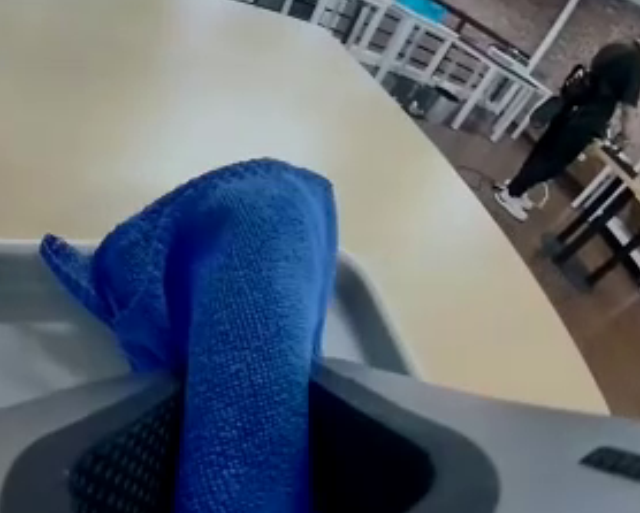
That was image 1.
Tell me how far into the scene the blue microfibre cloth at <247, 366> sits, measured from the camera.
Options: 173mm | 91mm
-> 91mm
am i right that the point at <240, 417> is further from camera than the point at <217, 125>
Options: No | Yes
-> No
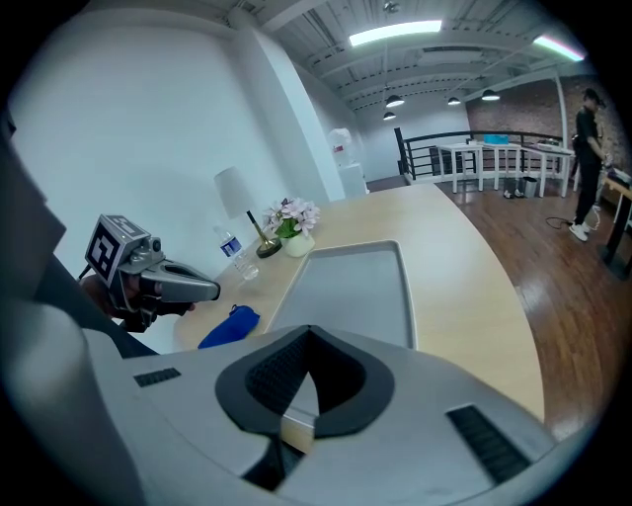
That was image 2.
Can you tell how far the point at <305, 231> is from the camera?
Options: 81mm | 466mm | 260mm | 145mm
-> 466mm
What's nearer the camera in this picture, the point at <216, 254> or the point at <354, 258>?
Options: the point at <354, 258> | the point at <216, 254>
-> the point at <354, 258>
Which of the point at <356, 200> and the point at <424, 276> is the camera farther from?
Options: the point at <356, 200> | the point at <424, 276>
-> the point at <356, 200>
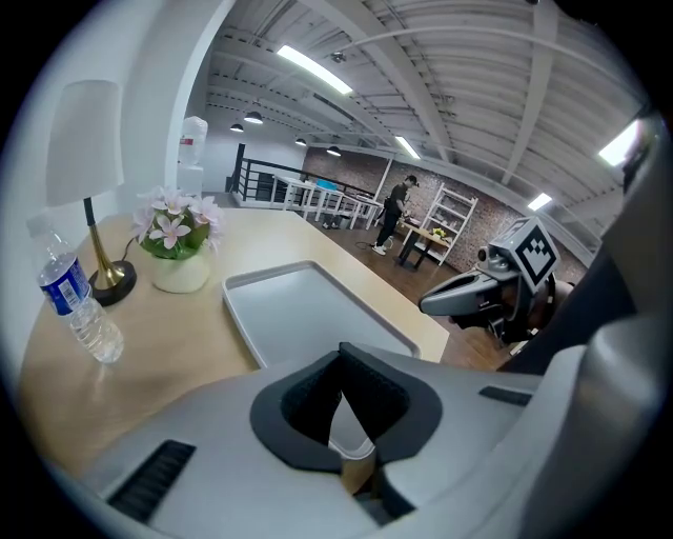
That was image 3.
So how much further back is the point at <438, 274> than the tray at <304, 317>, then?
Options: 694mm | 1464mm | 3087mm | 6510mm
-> 3087mm
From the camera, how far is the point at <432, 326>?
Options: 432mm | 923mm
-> 432mm
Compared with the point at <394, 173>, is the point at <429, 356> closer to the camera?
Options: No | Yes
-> Yes
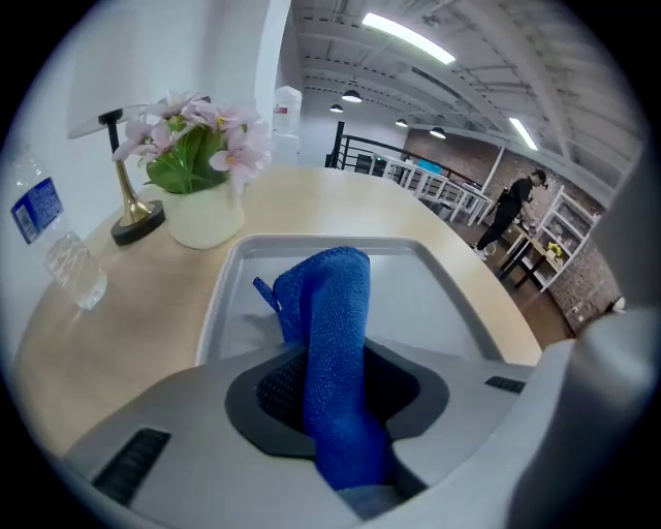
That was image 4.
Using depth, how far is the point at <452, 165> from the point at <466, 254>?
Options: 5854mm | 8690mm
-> 5854mm
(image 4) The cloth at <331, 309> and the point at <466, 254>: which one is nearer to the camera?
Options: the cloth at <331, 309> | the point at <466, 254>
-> the cloth at <331, 309>
